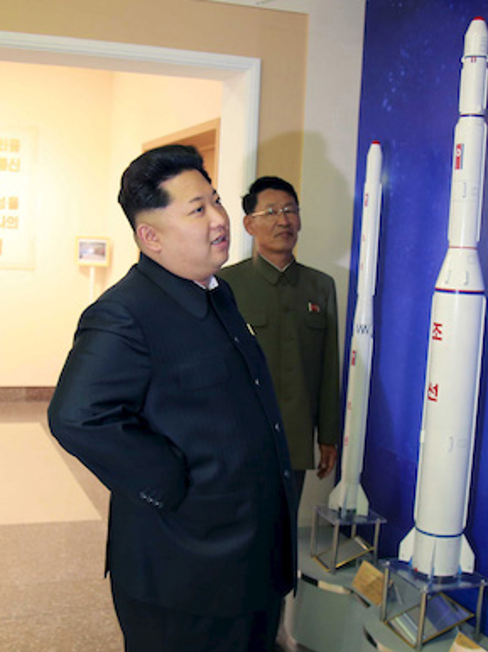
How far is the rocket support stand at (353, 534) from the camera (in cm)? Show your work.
Opposite edges: (309, 537), (380, 537)
True size: about 26.2 cm
Apparent size = 380 - 309 = 71 px
Focal length: about 850 px
Distance from the camera = focal length * true size / apparent size = 850 * 26.2 / 71 = 313.7 cm
